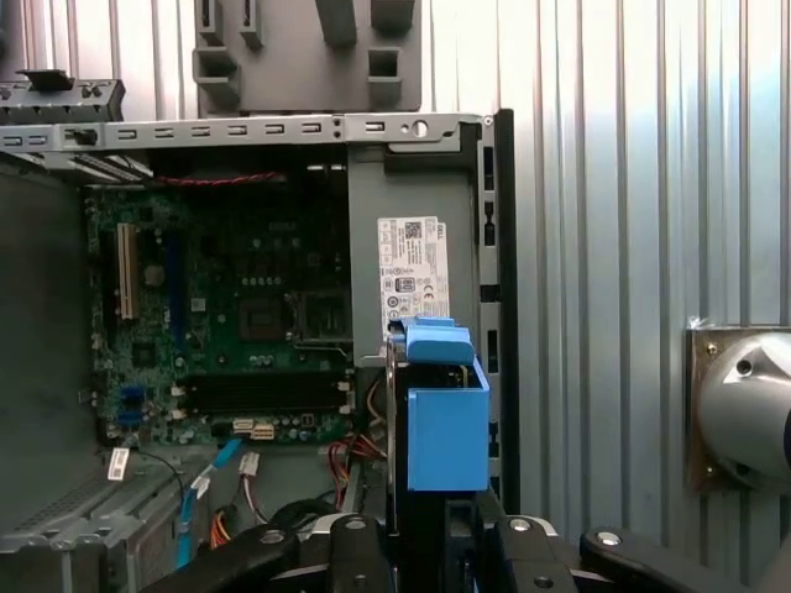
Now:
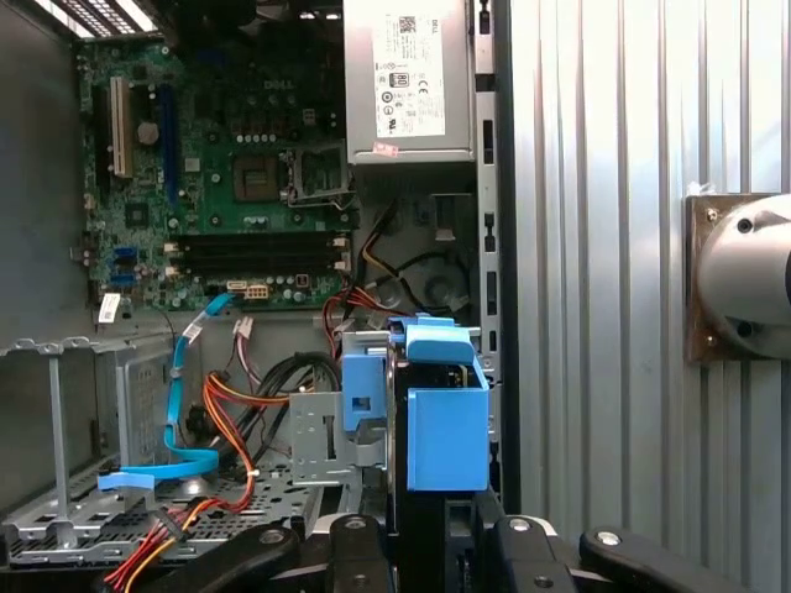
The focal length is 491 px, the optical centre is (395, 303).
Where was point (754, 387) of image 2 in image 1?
[753, 517]
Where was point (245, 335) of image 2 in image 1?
[251, 473]
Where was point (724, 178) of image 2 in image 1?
[725, 310]
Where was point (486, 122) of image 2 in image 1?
[490, 332]
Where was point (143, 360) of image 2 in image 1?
[153, 530]
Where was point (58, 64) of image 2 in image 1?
[66, 211]
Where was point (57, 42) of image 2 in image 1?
[65, 190]
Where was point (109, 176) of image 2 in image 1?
[116, 317]
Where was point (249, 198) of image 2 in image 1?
[254, 337]
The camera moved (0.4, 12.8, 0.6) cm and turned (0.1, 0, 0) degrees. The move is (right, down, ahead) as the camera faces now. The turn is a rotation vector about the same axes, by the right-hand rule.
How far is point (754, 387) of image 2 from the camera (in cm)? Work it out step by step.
Same point in image 1: (753, 517)
Lens distortion: small
With the camera's turn undone = (753, 517) rotated by (-0.1, 0, 0) degrees = (753, 518)
Disparity in y = 518 - 387 = 131 px
Pixels from centre = 518 - 303 = 215 px
Depth = (focal length * move down - pixels from centre * move ahead) / disparity = (491 * 12.8 - 215 * 0.6) / 131 = (6284.8 - 129) / 131 = 6155.8 / 131 = 47.0 cm
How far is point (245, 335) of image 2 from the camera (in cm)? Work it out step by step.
Same point in image 1: (251, 473)
Lens distortion: small
With the camera's turn undone = (251, 473) rotated by (-0.1, 0, 0) degrees = (251, 474)
Disparity in y = 474 - 335 = 139 px
Pixels from centre = 474 - 303 = 171 px
Depth = (focal length * move down - pixels from centre * move ahead) / disparity = (491 * 12.8 - 171 * 0.6) / 139 = (6284.8 - 102.6) / 139 = 6182.2 / 139 = 44.5 cm
